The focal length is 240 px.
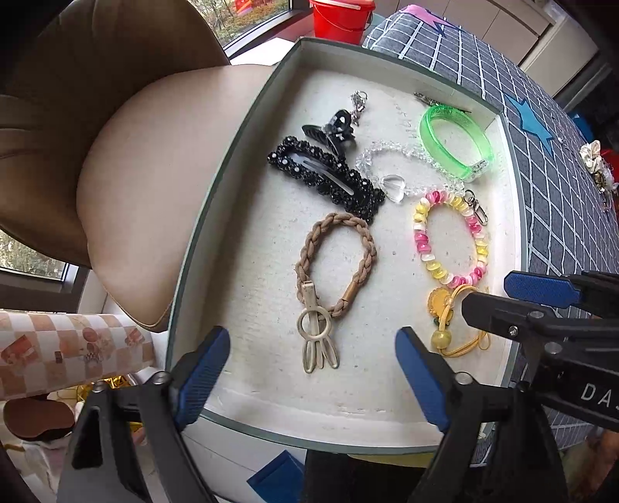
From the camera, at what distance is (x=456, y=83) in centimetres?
14.4

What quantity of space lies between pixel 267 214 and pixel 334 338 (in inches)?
3.46

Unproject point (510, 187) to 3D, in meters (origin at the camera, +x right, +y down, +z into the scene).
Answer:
(0.167, -0.065, 0.141)

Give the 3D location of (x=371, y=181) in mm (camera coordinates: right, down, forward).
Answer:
(40, -57, 154)

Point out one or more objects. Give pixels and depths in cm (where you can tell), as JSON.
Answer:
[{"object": "yellow cord charm", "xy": [441, 302]}, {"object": "green bangle", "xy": [433, 131]}, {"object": "black beaded clip", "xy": [336, 185], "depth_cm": 14.7}, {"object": "red bucket", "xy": [341, 17]}, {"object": "brown braided hair tie", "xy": [368, 247]}, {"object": "shallow box", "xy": [217, 216], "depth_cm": 12.8}]

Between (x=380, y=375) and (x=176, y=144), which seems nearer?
(x=380, y=375)

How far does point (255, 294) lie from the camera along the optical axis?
0.465 feet

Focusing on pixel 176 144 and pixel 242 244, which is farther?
pixel 176 144

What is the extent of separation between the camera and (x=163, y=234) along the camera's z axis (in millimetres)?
265

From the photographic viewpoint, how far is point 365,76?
0.567 ft

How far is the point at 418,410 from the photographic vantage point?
134 millimetres

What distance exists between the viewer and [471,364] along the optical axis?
13.9cm

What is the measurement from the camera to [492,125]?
16.2 centimetres

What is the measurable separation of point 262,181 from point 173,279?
7.42 inches

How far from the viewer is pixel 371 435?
0.118m

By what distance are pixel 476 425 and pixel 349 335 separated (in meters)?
0.098

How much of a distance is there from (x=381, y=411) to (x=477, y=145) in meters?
0.244

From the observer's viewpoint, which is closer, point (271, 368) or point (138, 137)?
point (271, 368)
